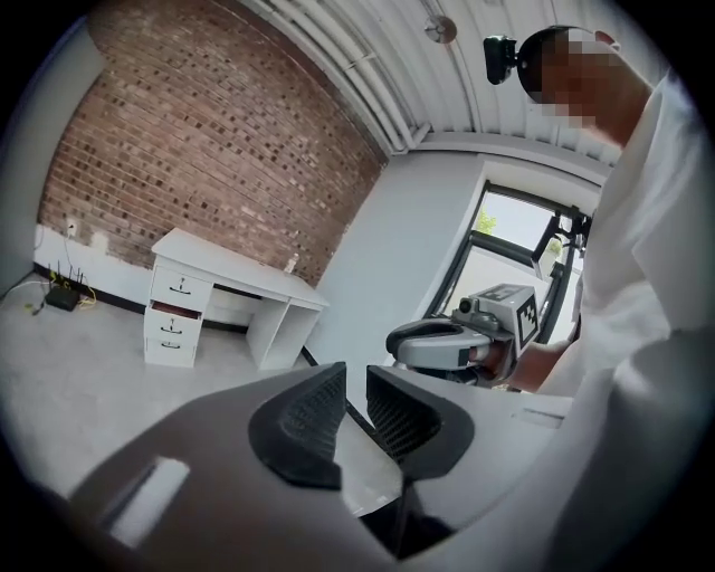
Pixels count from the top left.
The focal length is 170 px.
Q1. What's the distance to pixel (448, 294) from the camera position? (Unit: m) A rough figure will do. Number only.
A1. 1.41

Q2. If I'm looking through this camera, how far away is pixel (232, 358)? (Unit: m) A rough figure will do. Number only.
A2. 1.13

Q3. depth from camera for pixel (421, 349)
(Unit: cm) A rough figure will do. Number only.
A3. 15

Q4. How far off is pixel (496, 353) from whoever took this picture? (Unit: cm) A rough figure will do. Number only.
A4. 16

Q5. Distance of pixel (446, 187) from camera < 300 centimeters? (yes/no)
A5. yes

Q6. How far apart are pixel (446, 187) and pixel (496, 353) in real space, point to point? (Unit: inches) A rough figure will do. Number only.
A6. 67

